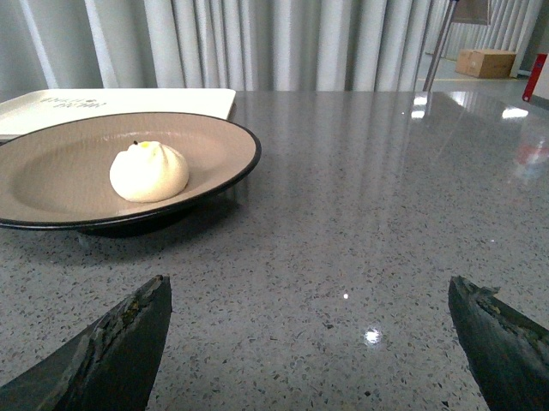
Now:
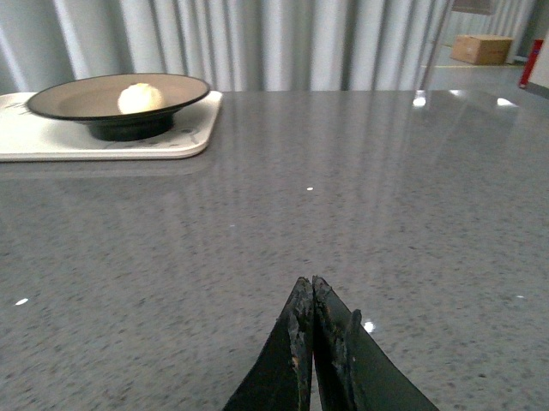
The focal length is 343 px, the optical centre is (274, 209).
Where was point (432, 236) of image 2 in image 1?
[420, 200]
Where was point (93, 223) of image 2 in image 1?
hidden
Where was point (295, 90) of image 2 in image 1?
[303, 90]
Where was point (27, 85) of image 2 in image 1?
[56, 82]
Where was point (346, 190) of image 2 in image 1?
[347, 166]
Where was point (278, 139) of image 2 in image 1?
[287, 128]
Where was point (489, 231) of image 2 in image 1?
[470, 197]
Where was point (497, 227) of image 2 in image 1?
[477, 194]
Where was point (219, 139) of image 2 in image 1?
hidden
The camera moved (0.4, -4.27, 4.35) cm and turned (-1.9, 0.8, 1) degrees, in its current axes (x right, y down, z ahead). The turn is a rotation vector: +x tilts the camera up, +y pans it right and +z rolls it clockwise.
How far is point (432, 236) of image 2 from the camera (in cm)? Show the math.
Match in image 1: (420, 200)
Lens distortion: small
Without the rotation = (420, 200) rotated by (1.9, -0.8, -1) degrees = (414, 186)
Parallax in y = 186 - 236 = -50 px
Pixels from centre = 186 - 209 = -23 px
Depth = (focal length * move down - pixels from centre * move ahead) / parallax = (343 * (-4.27) - (-23) * 4.35) / (-50) = (-1464.61 - (-100.05)) / (-50) = -1364.56 / (-50) = 27.3 cm
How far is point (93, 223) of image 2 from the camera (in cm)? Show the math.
Match in image 1: hidden, so can't triangulate
Estimated depth ≈ 28.4 cm
